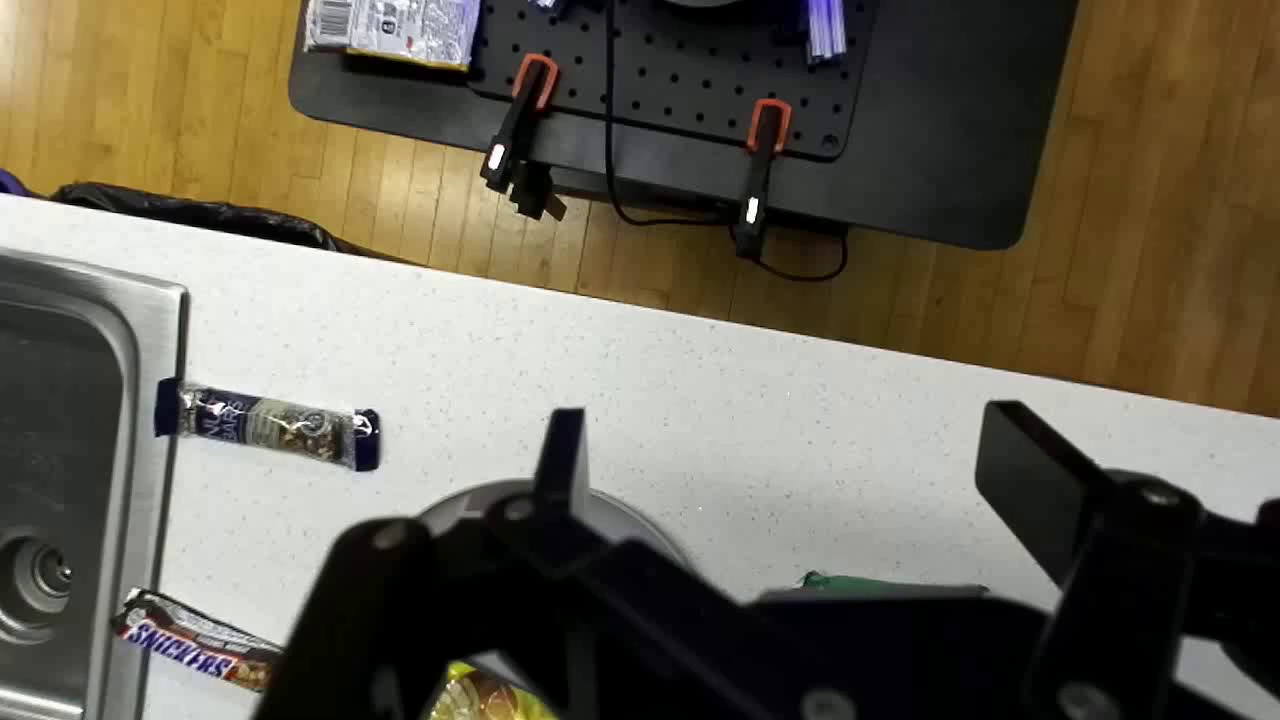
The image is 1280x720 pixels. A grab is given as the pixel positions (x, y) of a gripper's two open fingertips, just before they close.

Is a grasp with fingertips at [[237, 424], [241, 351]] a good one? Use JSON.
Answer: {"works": false, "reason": "finger_hits_object"}

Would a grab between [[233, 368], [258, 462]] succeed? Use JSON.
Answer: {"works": true}

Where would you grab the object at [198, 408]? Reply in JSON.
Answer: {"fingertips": [[262, 457], [271, 385]]}

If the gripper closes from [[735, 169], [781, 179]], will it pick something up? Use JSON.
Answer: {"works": true}

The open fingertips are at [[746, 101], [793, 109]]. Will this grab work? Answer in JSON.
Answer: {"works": false, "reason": "off_balance"}

